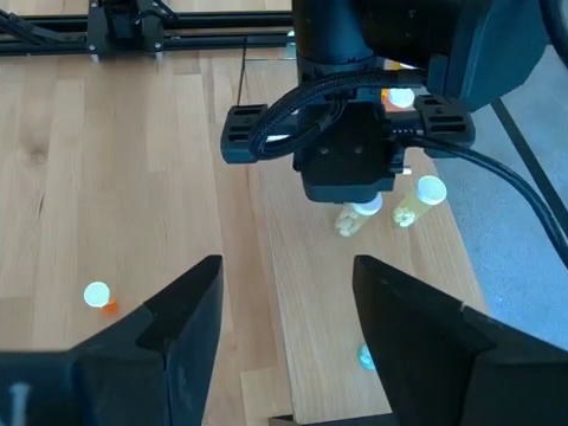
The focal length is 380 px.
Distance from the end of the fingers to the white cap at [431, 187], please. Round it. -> about 28 cm
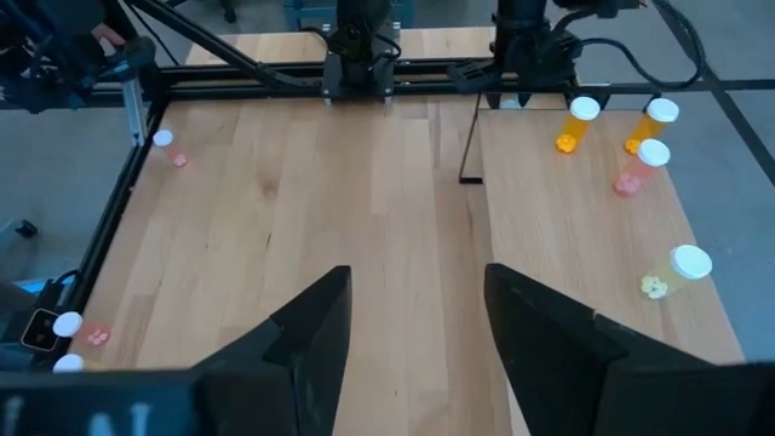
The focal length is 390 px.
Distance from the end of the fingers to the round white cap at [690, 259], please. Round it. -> about 29 cm
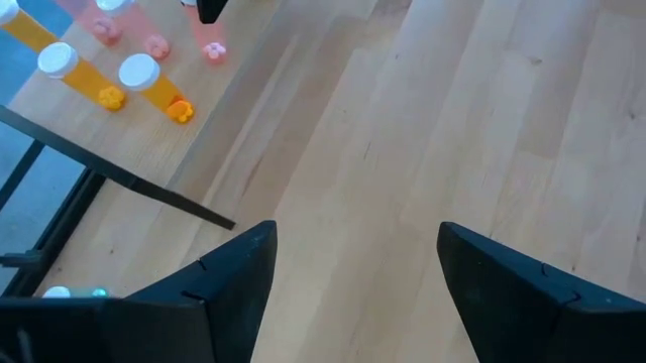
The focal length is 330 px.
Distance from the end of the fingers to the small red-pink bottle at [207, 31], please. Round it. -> about 27 cm
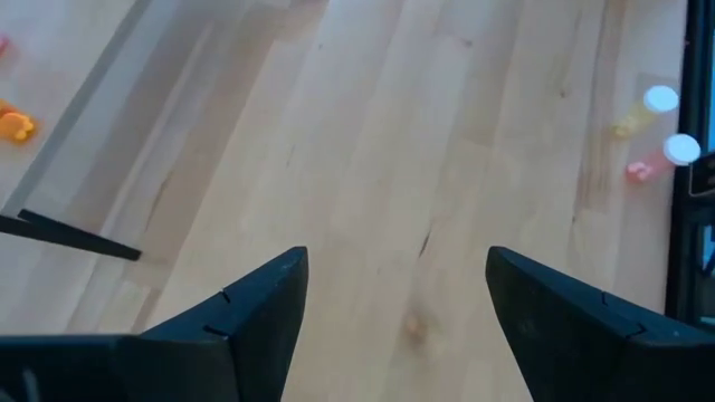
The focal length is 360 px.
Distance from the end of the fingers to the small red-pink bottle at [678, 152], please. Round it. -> about 36 cm
